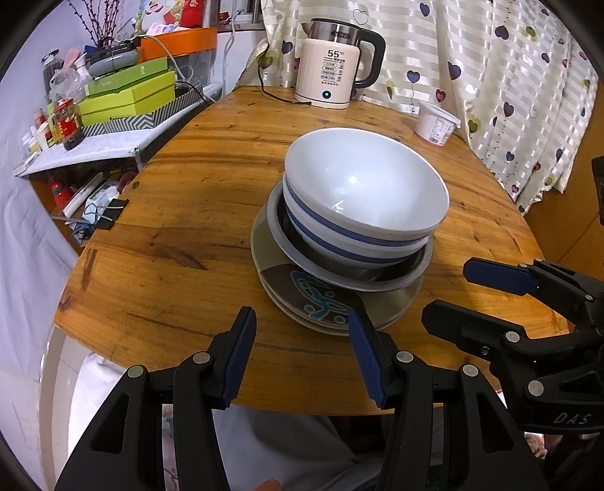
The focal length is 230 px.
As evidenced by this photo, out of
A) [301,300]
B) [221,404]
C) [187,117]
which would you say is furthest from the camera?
[187,117]

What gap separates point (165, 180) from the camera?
0.858 ft

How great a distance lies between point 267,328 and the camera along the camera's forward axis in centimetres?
17.1

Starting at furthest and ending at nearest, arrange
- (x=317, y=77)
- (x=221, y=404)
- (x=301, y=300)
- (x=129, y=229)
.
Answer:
(x=317, y=77), (x=129, y=229), (x=301, y=300), (x=221, y=404)

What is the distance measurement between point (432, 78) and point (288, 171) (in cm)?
80.1

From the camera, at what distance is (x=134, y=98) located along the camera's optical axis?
305 millimetres

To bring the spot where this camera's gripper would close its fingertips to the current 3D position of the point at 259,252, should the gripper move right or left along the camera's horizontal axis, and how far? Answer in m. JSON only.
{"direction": "left", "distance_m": 0.030}

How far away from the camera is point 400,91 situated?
0.583 metres

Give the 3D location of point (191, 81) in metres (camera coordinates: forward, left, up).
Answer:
(0.492, 0.324, 0.512)

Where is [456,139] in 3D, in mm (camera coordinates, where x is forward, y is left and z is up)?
(570, -516, 374)

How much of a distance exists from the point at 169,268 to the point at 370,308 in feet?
0.574

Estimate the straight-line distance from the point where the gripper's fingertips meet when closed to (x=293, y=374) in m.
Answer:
0.058

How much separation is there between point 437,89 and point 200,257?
2.850ft

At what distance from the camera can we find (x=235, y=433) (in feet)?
0.641

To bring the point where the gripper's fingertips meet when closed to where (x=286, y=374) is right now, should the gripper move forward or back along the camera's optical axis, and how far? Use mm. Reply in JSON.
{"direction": "forward", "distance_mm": 22}

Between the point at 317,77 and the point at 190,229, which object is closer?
the point at 190,229

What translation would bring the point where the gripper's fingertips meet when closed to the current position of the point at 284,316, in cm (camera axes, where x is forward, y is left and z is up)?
(4.8, 1.2, -1.5)

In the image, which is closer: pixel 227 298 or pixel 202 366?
pixel 202 366

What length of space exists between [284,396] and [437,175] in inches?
7.68

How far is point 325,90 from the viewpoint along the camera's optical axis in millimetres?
453

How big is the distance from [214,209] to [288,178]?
141mm

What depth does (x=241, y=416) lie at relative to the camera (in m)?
0.210

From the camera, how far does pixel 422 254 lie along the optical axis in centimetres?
14.9

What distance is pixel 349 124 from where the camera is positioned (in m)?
0.432

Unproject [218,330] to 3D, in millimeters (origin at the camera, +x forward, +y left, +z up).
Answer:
(165, 63, -60)

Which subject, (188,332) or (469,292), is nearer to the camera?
(188,332)

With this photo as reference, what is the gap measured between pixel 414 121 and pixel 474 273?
65.4 centimetres
